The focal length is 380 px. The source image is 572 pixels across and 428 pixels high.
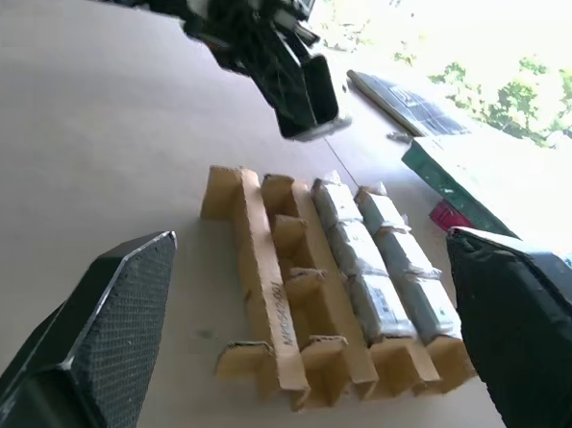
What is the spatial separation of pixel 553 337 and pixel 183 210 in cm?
28.1

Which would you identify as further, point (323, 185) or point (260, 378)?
point (323, 185)

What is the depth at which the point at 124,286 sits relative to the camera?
0.070 meters

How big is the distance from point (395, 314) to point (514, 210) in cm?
23.2

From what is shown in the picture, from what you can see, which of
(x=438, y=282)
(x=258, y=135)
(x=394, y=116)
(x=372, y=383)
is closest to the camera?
(x=372, y=383)

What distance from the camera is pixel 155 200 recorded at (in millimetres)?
308

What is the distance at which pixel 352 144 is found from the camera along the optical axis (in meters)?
0.494

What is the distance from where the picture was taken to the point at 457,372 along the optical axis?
0.802 feet

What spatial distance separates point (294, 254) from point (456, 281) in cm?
19.6

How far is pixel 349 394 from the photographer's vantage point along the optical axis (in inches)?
9.55

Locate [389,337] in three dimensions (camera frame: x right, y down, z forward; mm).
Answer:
(62, 74, 228)

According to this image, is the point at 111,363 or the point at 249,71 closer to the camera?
the point at 111,363

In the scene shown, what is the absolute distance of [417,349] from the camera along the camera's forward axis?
0.236 metres

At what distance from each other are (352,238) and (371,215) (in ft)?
0.159

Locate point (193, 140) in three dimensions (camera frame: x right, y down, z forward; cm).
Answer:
(-9.5, -7.5, 38.6)

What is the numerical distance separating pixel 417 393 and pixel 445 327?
48mm

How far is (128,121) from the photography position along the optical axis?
1.221ft

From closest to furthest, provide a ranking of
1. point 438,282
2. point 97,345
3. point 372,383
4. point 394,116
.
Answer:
1. point 97,345
2. point 372,383
3. point 438,282
4. point 394,116

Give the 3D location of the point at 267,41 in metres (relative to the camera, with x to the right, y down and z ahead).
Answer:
(-0.011, -0.102, 0.225)

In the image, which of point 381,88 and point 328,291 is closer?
point 328,291

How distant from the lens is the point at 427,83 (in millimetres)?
774

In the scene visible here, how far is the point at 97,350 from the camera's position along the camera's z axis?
60mm
